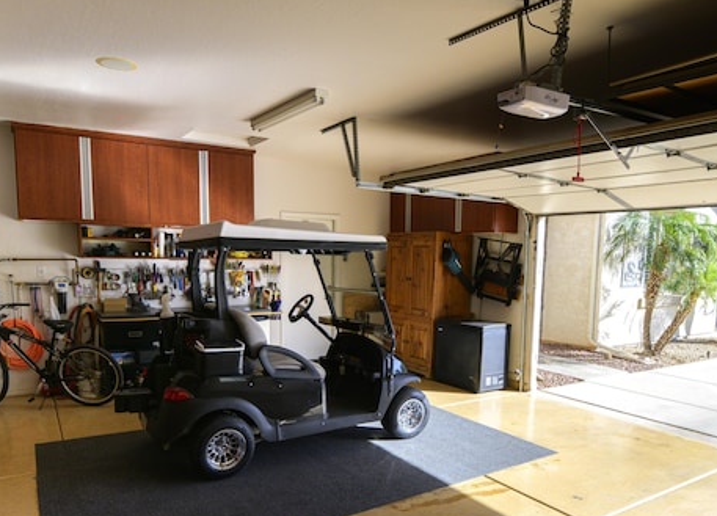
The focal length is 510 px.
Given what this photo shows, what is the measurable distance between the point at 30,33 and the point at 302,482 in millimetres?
3443

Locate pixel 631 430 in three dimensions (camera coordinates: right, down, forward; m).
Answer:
(2.75, 1.74, 4.92)

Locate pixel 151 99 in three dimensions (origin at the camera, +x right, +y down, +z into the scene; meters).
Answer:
(-1.80, -1.37, 4.64)

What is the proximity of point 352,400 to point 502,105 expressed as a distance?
302 cm

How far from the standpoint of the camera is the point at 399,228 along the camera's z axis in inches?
323

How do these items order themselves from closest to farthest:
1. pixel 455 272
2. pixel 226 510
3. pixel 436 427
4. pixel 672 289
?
1. pixel 226 510
2. pixel 436 427
3. pixel 455 272
4. pixel 672 289

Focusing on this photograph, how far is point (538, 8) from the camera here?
2.77 m

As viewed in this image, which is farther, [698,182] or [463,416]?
[463,416]

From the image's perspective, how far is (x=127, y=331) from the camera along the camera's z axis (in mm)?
5771

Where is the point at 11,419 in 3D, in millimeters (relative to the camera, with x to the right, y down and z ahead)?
(-3387, 1590, 4984)

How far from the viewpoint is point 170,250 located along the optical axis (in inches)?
254

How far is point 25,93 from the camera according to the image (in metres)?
4.53

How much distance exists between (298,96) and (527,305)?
3.81 metres

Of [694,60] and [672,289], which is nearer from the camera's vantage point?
[694,60]

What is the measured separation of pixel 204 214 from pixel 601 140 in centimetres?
473

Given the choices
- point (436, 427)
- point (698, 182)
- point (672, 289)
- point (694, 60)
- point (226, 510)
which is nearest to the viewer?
point (694, 60)

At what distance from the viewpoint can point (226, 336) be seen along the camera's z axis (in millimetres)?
3874

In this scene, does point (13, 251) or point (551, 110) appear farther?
point (13, 251)

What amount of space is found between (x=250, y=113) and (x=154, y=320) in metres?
2.61

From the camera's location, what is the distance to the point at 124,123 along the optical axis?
18.1ft

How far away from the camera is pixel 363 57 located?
139 inches

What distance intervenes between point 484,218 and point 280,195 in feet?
9.43

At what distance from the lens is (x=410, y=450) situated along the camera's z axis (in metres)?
4.33
